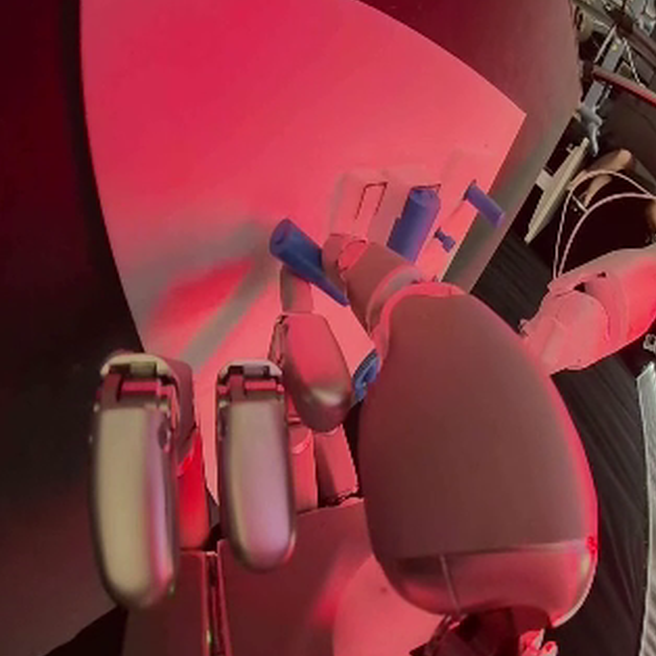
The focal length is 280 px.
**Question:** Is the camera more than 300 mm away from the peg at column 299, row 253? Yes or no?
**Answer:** no

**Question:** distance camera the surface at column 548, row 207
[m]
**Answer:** 1.265 m.

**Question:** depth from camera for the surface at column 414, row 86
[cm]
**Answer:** The depth is 12.5 cm.

